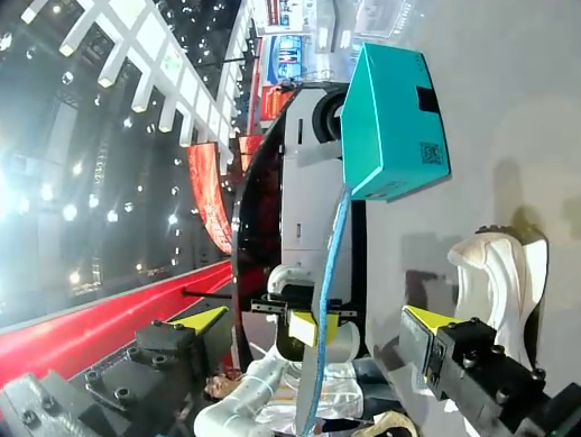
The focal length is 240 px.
How distant is the spot at x=245, y=306 from the spot at x=432, y=173?
A) 283 cm
B) 483 cm

A

In three-dimensional space, how far apart are the spot at x=292, y=30 and the spot at x=181, y=203?
A) 617 cm
B) 283 cm
C) 130 cm

A

How far do you reckon the spot at x=378, y=179 is from the spot at x=371, y=162?
A) 17 cm
B) 33 cm

B

What is the depth value of the spot at x=378, y=179?
A) 31 cm
B) 63 cm
C) 44 cm
D) 90 cm

C

Which sits closer to the camera, the spot at x=432, y=173 or the spot at x=155, y=214, in this frame?
A) the spot at x=432, y=173
B) the spot at x=155, y=214

A

Does the spot at x=371, y=162 lie farther from the camera than the spot at x=245, y=306?
A) No
B) Yes

A

Depth reading at the spot at x=181, y=203?
A) 669 cm
B) 1071 cm

A

Estimate the camera's range to the spot at x=292, y=30.
A) 964 cm
B) 317 cm
C) 1681 cm
D) 552 cm

D

